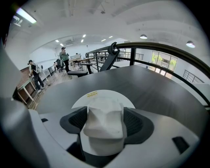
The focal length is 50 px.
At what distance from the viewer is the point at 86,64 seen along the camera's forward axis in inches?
37.21

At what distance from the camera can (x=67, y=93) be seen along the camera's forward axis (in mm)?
158

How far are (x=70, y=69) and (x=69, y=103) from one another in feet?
14.306

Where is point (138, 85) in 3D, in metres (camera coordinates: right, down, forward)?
(0.133, 0.007, 0.173)

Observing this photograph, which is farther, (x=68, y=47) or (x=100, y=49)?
(x=68, y=47)

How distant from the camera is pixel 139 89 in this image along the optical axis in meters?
0.155

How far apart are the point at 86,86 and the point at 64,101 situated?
94mm

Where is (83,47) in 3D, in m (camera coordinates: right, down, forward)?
(-2.713, -4.685, 5.220)

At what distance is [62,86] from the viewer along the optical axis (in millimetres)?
195

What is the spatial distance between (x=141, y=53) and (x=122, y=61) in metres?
3.530

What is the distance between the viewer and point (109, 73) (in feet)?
0.938

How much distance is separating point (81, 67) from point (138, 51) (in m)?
7.533

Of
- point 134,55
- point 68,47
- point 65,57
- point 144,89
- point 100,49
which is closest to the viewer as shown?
point 144,89

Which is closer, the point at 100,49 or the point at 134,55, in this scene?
the point at 134,55

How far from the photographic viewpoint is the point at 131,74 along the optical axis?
0.263 metres

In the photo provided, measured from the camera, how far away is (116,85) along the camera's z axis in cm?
18.3

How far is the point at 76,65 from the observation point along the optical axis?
508.2 centimetres

